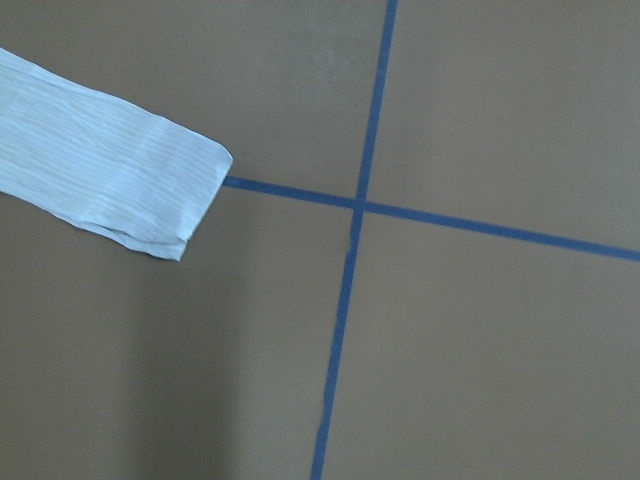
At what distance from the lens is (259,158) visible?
1.416ft

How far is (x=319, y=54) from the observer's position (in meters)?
0.445

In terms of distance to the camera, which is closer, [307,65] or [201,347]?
[201,347]

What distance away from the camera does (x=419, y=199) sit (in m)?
0.439

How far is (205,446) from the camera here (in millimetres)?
403

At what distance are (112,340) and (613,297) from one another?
466 millimetres

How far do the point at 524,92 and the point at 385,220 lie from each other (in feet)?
0.625

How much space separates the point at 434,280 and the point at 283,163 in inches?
7.03

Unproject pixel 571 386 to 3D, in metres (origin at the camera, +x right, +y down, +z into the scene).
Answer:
(0.234, 0.138, 0.432)

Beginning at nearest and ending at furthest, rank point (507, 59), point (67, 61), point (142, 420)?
point (142, 420) < point (67, 61) < point (507, 59)

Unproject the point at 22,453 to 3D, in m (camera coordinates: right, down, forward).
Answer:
(-0.254, 0.183, 0.391)

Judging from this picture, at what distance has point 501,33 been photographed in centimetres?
46.0

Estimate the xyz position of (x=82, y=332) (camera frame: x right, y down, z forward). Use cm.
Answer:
(-20.9, 8.2, 40.5)

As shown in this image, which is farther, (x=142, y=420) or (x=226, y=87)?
(x=226, y=87)

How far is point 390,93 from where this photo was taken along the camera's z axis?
0.446m

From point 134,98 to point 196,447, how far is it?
12.59 inches

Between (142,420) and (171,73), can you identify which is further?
(171,73)

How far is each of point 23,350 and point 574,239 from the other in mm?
514

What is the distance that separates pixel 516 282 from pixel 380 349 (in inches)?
5.68

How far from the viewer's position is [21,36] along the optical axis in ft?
1.400

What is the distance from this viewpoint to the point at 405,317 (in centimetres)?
42.7

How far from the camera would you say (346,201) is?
433 mm

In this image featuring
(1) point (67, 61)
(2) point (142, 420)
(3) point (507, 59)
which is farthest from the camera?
(3) point (507, 59)
